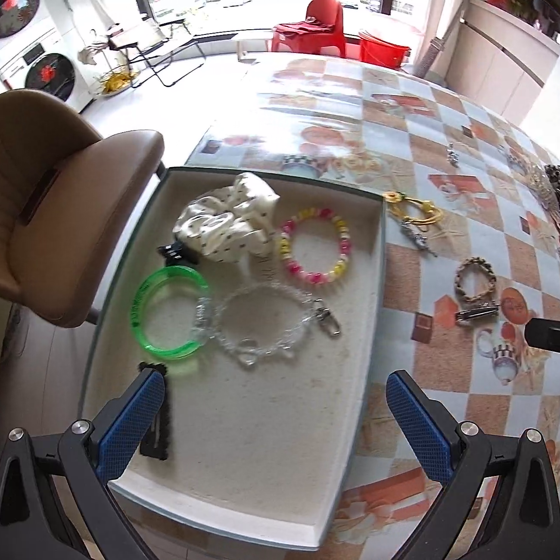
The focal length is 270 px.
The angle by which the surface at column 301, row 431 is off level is 2°.
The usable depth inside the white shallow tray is 2.5cm.
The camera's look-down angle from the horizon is 69°.
